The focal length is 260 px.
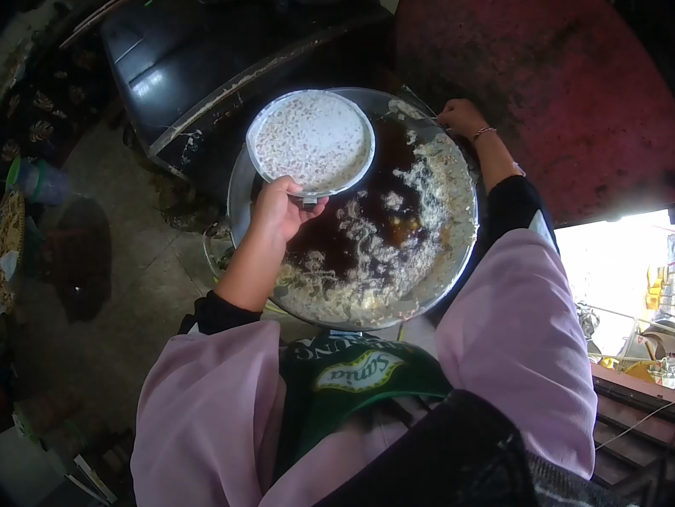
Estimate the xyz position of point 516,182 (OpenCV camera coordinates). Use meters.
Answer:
(0.259, -0.104, 0.308)

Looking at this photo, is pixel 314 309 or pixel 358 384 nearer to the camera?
pixel 358 384

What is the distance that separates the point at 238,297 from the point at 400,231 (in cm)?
33.8

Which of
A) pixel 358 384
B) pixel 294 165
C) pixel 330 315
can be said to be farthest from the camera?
pixel 330 315

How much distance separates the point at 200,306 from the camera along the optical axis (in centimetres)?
31.1

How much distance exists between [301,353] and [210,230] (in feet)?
0.875

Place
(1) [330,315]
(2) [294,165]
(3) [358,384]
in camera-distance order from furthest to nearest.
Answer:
(1) [330,315] > (2) [294,165] > (3) [358,384]

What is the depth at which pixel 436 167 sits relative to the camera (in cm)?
52.6

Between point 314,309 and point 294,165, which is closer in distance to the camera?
point 294,165

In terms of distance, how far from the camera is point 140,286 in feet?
4.170

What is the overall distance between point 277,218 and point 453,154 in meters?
0.407

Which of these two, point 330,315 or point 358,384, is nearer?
point 358,384

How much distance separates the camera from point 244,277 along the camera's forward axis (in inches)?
12.65

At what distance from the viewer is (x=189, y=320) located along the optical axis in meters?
0.303

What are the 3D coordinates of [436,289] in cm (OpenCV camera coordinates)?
(19.3, 6.9, 48.5)

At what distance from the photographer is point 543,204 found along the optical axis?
266mm

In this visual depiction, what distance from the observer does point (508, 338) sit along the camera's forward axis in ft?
0.687

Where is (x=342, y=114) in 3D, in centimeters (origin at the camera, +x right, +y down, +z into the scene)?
(0.9, -22.8, 39.0)

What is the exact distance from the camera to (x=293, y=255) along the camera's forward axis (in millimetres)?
505

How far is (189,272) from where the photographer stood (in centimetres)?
124.0

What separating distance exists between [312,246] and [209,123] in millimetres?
314

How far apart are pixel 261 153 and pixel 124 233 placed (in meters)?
1.569

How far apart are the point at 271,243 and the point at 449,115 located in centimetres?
38.8
